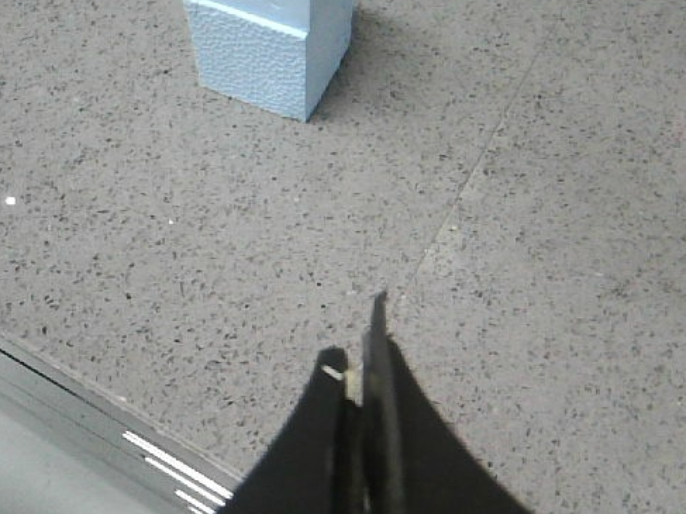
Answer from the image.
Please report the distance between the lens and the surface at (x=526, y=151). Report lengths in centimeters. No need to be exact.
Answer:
35
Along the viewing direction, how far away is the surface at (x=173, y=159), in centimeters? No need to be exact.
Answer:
33
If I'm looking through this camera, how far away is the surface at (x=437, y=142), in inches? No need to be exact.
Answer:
14
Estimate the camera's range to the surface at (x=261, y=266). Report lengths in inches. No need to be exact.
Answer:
12
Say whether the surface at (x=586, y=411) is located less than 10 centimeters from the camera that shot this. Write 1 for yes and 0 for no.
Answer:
0
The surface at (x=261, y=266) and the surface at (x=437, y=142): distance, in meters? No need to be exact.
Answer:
0.11
